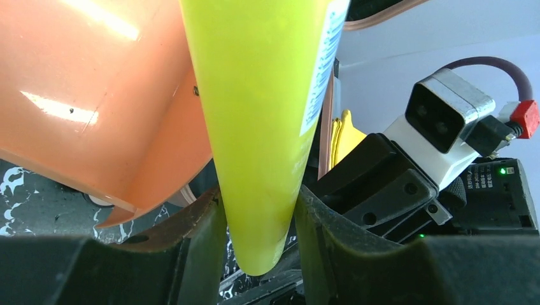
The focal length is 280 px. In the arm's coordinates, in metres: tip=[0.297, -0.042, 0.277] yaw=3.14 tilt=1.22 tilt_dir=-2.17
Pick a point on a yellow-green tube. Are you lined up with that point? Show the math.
Yellow-green tube: at (263, 41)
Spot straight below the gripper: (159, 180)
Offset right in the picture ≈ -0.078 m (as if seen from straight overhead; perspective puts the point's pixel right of the landing spot)
Offset up in the picture ≈ 0.040 m
Picture right, in the arm's axes = (cos(yaw), sin(yaw)) = (cos(3.14), sin(3.14)) = (-1.000, 0.002)
Picture up, in the arm's axes = (-sin(yaw), cos(yaw)) = (-0.002, -1.000)
Move = offset right × picture right + offset up × picture up = -0.078 × (-1.000, 0.002) + 0.040 × (-0.002, -1.000) = (0.078, -0.040) m
Goal = tip + move = (0.297, -0.042) + (0.078, -0.040) = (0.375, -0.082) m
Length of the move = √(0.078² + (-0.040)²) = 0.088 m
Lined up (within 0.02 m)? 0.088 ≥ 0.02, so no
